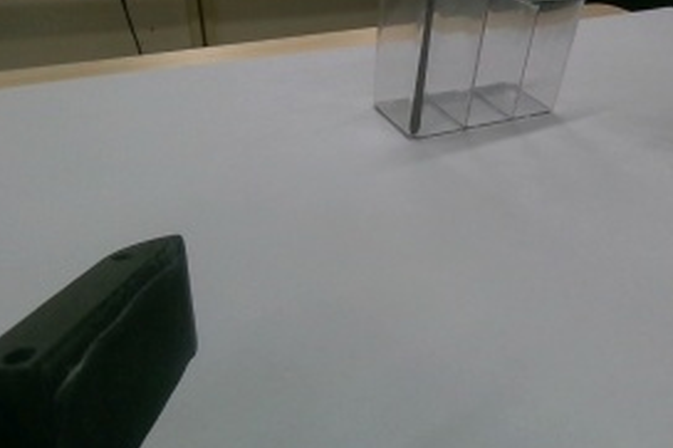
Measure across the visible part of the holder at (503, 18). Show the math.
Physical size ≈ 13.3 cm
Edge pixels: (377, 44), (570, 44)
Size in pixels = 570 − 377 = 193 px
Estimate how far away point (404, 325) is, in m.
0.226
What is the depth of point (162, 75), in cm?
40.7
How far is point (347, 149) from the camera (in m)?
0.338
